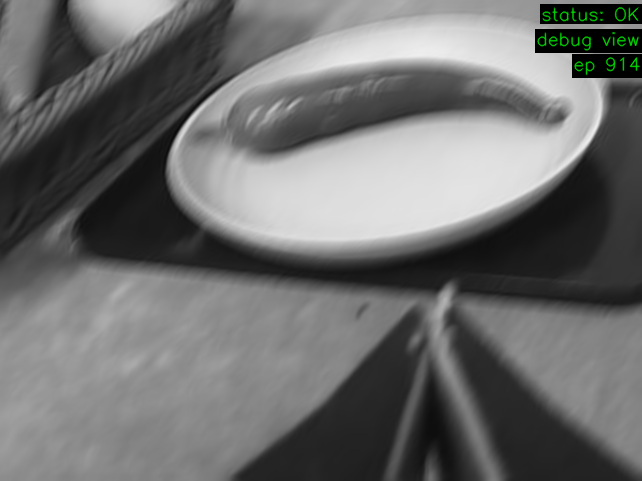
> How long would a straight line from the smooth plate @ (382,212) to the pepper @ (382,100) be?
Around 7.1 cm, point to point.
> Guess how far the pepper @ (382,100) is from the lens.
The pepper @ (382,100) sits about 40.8 cm away.
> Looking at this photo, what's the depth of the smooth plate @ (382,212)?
It's roughly 36.5 cm from the lens.
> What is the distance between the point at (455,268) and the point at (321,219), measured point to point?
7.1 cm or so.
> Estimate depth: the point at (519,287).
Looks like 31.1 cm.
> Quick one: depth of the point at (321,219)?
That's 37.1 cm.
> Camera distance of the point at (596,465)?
Estimated at 8.3 cm.
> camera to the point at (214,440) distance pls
The camera is 29.5 cm from the point at (214,440).
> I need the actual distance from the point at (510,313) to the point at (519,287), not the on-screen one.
approx 1.1 cm
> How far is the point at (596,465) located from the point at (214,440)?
About 22.4 cm.
